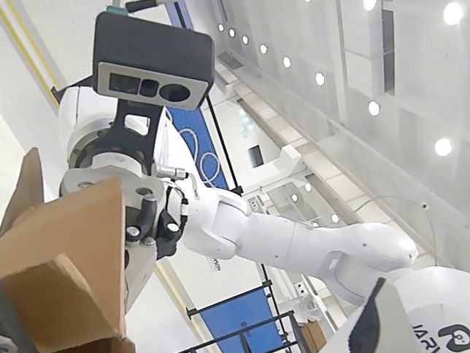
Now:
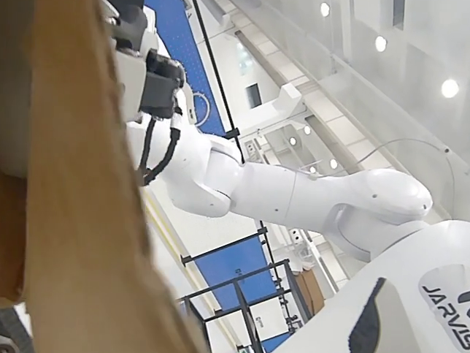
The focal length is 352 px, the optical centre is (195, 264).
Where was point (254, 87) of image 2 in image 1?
[256, 148]
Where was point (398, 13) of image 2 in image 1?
[389, 80]
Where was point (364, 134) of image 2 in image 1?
[363, 191]
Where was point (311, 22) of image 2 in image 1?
[307, 90]
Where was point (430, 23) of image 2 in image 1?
[420, 89]
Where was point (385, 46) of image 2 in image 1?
[378, 110]
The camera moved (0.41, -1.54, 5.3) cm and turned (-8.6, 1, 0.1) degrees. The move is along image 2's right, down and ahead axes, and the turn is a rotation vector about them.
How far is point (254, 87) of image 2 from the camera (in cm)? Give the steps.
Same point in image 1: (256, 148)
Lens distortion: small
Corrected for the turn = (256, 148) rotated by (8.6, -1, -0.1) degrees = (253, 86)
Shift in x = 253 - 254 = -1 px, too small to triangulate
Depth by eye: about 562.3 cm
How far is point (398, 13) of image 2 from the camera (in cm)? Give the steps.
Same point in image 1: (389, 80)
Lens distortion: too large to triangulate
Depth by eye: about 374.7 cm
